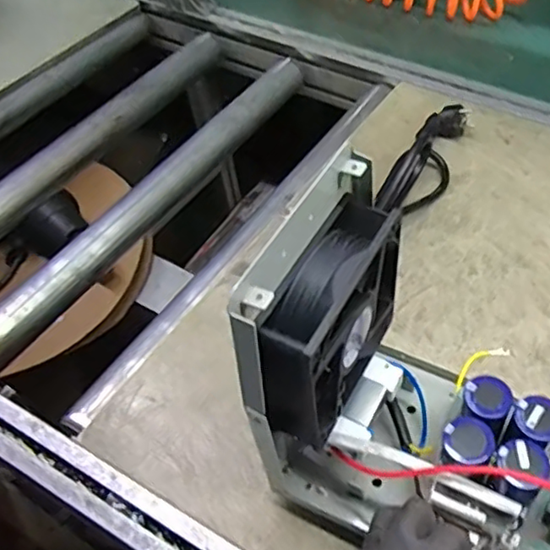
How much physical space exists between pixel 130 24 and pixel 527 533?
37.18 inches

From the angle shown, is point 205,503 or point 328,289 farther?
point 205,503

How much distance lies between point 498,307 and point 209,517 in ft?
1.04

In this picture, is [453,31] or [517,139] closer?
[517,139]

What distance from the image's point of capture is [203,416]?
0.53 meters

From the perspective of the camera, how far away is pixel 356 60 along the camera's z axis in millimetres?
888

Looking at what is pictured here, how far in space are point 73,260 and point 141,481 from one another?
288 mm

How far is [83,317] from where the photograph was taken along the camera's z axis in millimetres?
884

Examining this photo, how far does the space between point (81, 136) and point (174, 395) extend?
1.453ft

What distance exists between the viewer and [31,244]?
39.65 inches

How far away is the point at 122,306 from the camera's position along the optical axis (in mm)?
924

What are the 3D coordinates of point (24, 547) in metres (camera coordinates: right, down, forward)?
(-0.341, 0.380, 0.885)

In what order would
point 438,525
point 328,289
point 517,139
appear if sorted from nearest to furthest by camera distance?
point 328,289, point 438,525, point 517,139

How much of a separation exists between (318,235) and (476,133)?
1.507ft

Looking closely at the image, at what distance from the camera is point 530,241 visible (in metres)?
0.61

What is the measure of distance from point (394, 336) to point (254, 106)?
0.44 meters

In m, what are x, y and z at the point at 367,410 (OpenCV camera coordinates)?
(0.070, 0.100, 0.442)

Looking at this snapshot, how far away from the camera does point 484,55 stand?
871mm

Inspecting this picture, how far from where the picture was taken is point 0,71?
909mm

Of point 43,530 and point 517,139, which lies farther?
point 43,530

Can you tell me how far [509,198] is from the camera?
66.0 cm

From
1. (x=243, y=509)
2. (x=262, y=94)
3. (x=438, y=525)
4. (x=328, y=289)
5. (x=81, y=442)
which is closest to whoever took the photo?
(x=328, y=289)

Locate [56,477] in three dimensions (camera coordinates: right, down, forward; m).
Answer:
(-0.173, 0.165, 0.516)
